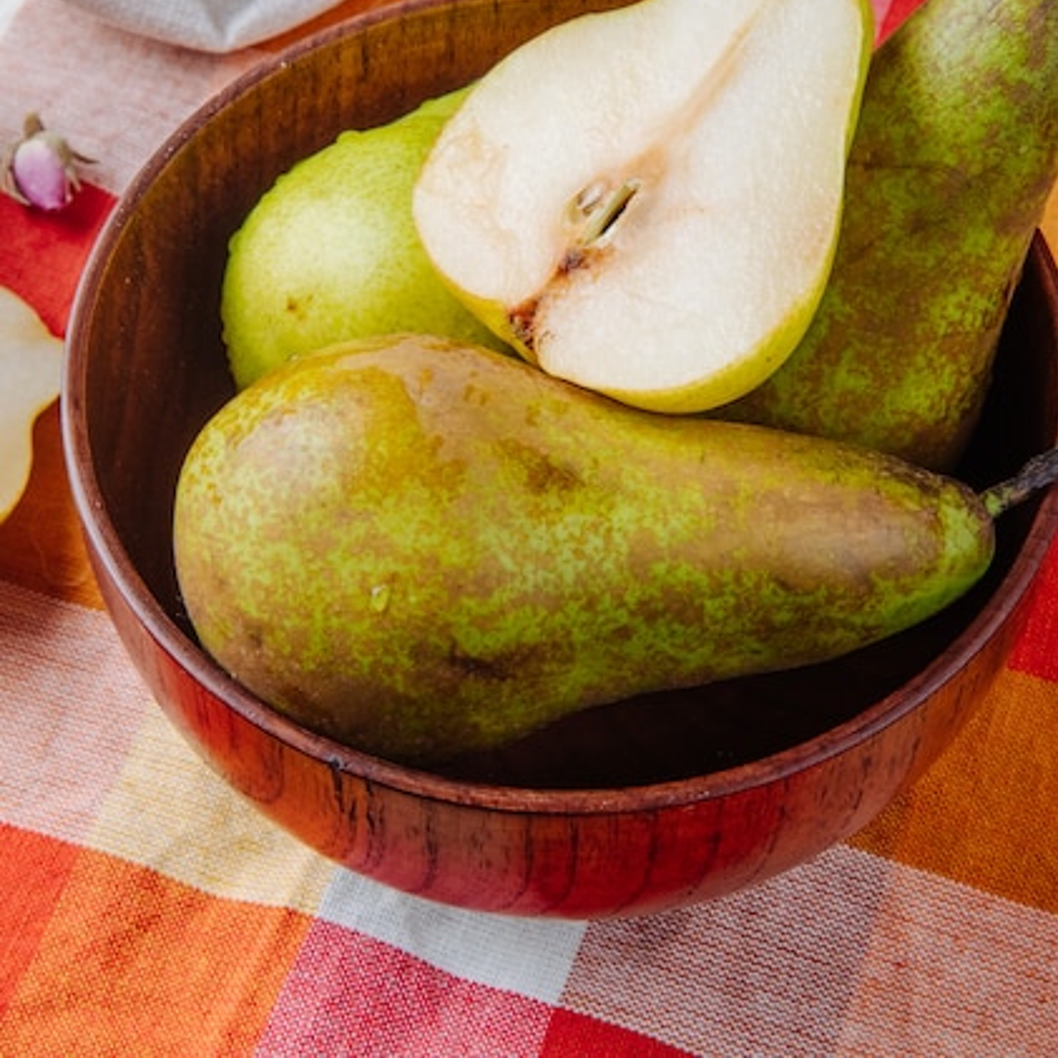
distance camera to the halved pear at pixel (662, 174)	45.6 cm
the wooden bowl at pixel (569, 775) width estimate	15.7 cm
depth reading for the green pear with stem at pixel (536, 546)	42.3 cm
